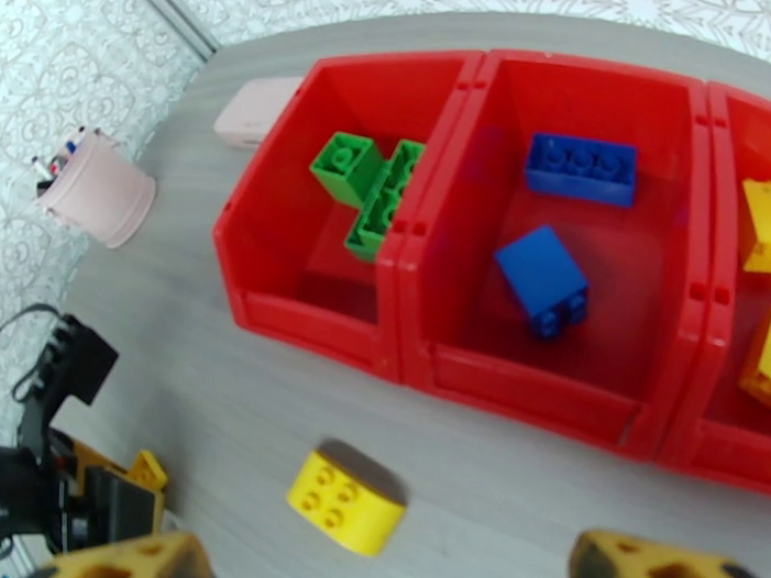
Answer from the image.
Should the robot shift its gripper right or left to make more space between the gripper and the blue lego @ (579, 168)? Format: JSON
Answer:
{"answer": "left"}
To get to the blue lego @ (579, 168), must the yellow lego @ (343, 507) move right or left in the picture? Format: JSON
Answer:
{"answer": "right"}
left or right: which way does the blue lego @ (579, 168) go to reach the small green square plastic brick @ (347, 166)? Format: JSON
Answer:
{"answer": "left"}
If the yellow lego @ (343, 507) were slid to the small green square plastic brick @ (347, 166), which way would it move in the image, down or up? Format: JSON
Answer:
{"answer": "up"}
